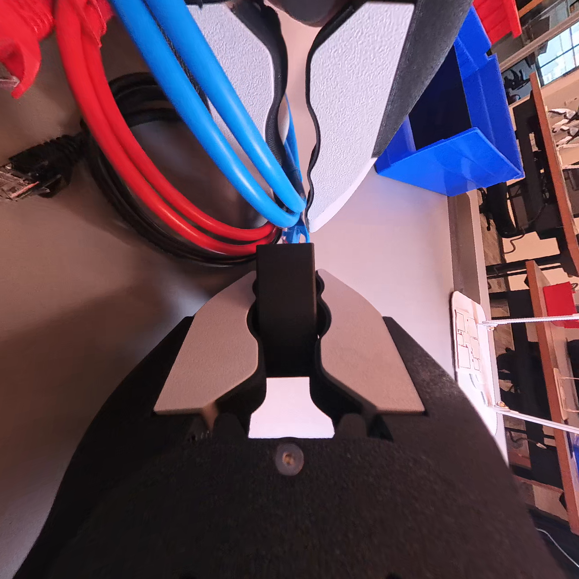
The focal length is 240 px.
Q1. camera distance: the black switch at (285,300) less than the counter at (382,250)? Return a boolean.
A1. true

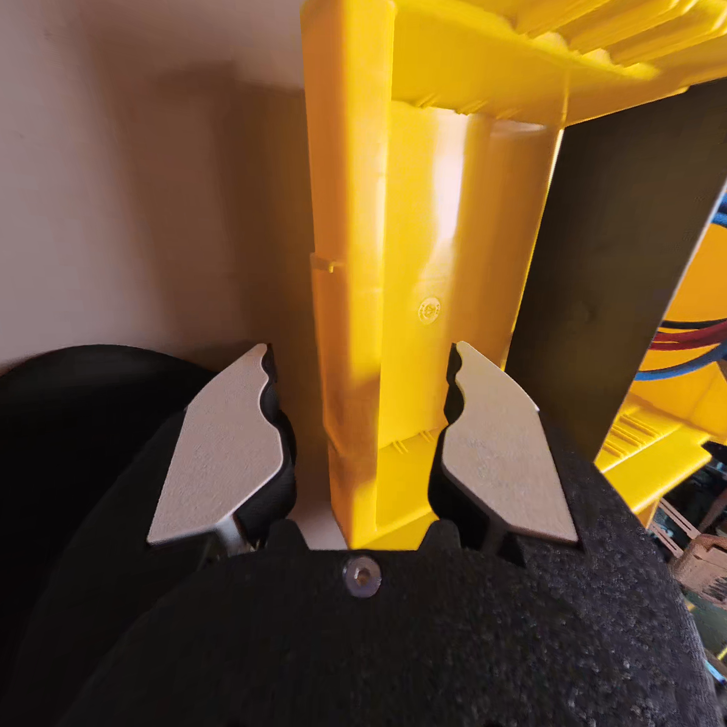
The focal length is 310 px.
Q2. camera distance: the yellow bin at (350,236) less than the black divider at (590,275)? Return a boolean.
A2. true

